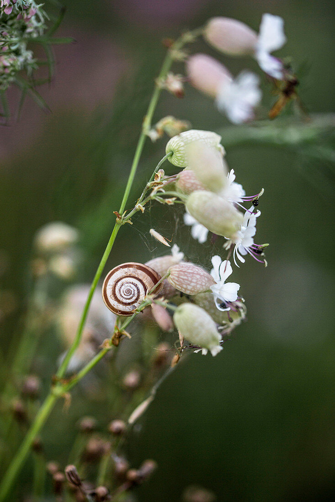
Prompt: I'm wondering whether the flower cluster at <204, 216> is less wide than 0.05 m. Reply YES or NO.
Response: YES.

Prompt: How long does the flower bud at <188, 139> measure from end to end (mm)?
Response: 16

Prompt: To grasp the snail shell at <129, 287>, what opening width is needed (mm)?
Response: 16

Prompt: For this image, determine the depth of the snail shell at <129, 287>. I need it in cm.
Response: 15.3

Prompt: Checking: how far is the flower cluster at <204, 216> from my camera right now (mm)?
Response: 149

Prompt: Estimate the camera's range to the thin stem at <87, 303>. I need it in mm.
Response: 162

